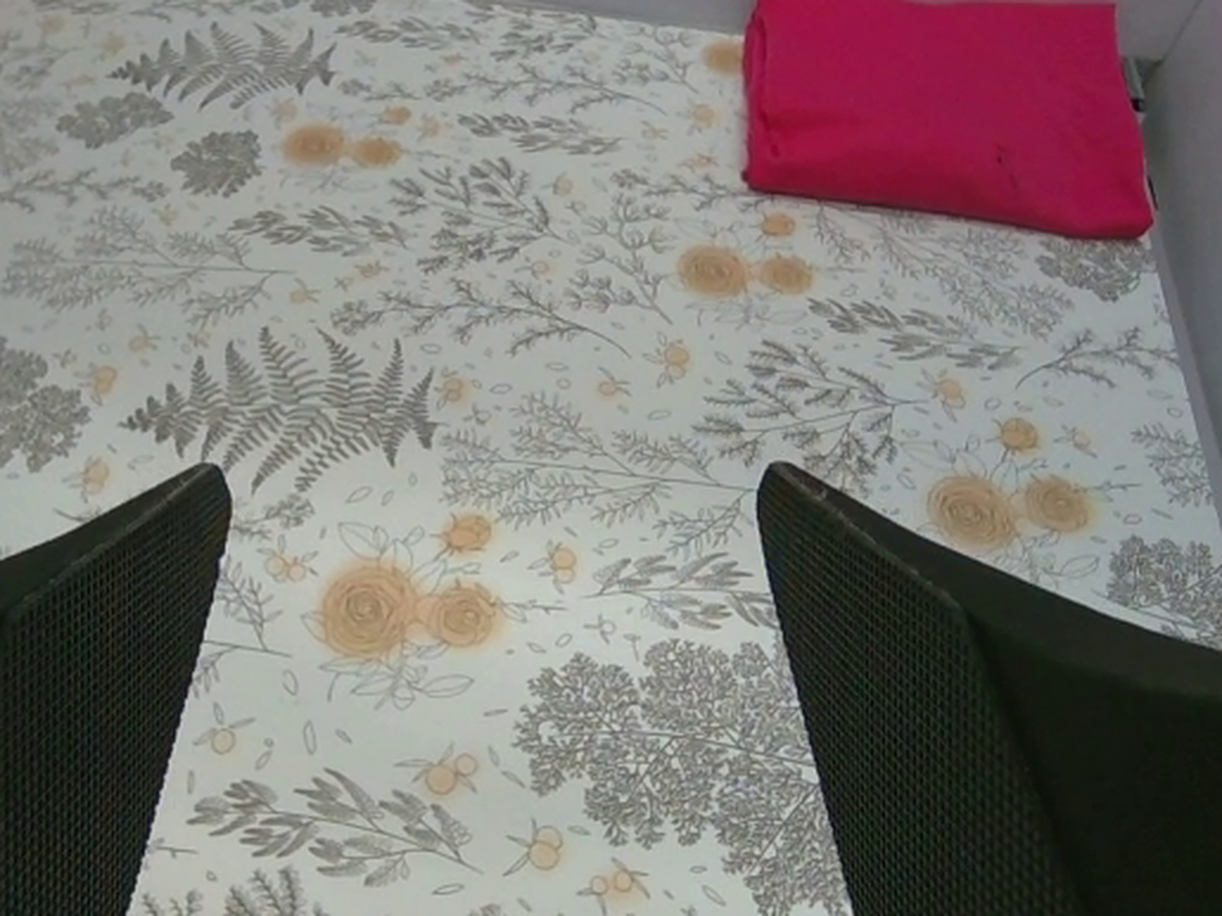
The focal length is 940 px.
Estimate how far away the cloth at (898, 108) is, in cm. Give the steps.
True span ≈ 22.9 cm
Edges: (747, 99), (1138, 123)
Span in the image = √((1138 - 747)² + (123 - 99)²) = 392 px
Distance from the camera = focal length · true span / span in the image = 940 · 22.9 / 392 = 54.9 cm
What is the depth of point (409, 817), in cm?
35.4
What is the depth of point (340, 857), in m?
0.346
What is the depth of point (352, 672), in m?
0.389
